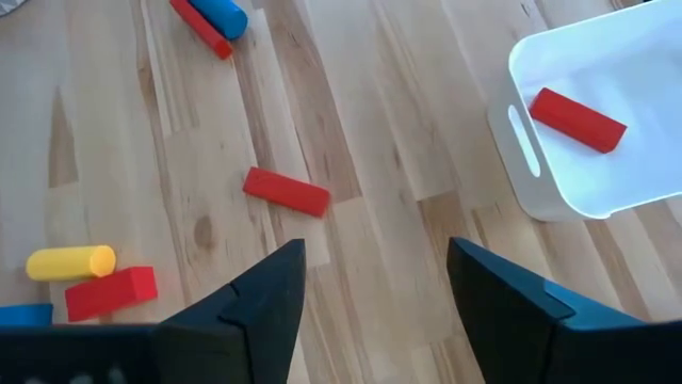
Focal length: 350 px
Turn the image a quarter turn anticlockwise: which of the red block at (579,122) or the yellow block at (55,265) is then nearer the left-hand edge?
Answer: the red block
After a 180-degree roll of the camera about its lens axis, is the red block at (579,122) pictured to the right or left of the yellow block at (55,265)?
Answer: left
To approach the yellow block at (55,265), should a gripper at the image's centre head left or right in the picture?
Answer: left
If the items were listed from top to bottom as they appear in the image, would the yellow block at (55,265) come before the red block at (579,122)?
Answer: no
